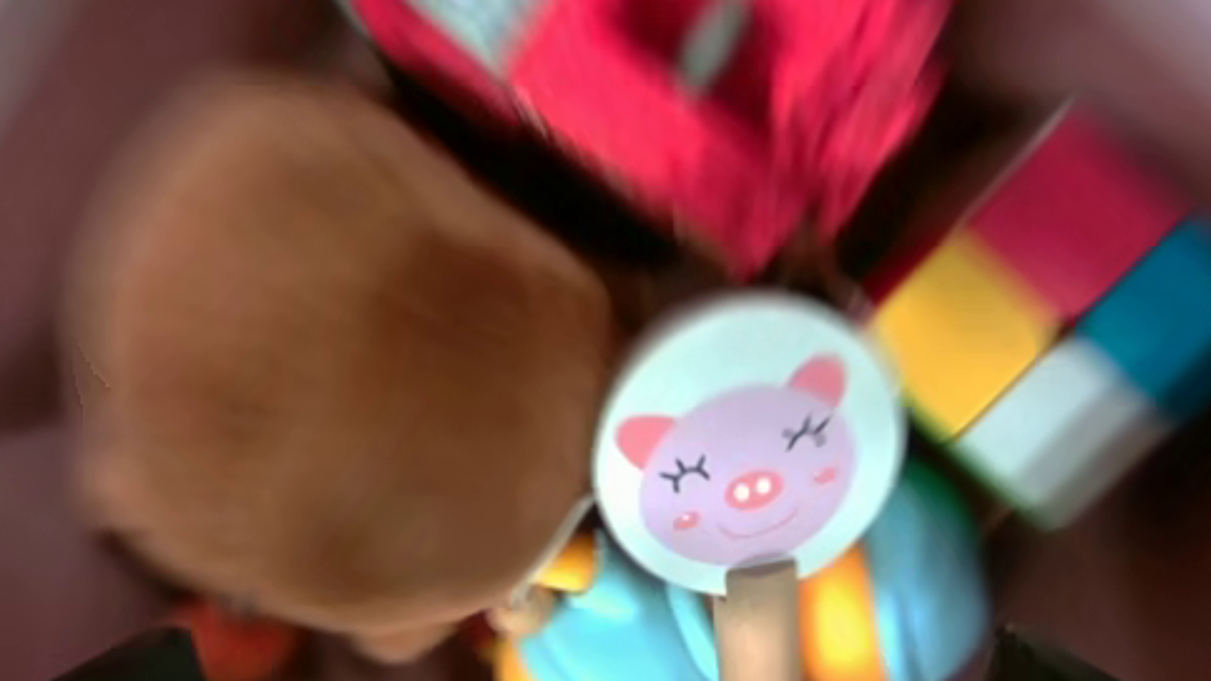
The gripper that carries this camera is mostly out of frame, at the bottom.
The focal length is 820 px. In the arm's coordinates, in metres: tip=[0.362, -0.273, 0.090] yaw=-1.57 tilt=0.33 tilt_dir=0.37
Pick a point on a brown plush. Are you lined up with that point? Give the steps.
Brown plush: at (345, 330)
Spot straight below the gripper: (613, 565)
Error right in the image ≈ -0.035 m
Error up in the image ≈ 0.037 m
Image right, in the arm's axes = (cos(yaw), sin(yaw)) = (cos(-1.57), sin(-1.57)) = (0.001, -1.000)
Image up, in the arm's axes = (-sin(yaw), cos(yaw)) = (1.000, 0.001)
Move = error right · image right + error up · image up = -0.035 · (0.001, -1.000) + 0.037 · (1.000, 0.001) = (0.037, 0.035) m
New position = tip + move = (0.362, -0.273) + (0.037, 0.035) = (0.399, -0.238) m
Length of the move = √(0.037² + 0.035²) = 0.051 m
Lined up (within 0.02 m)? 0.051 ≥ 0.02, so no
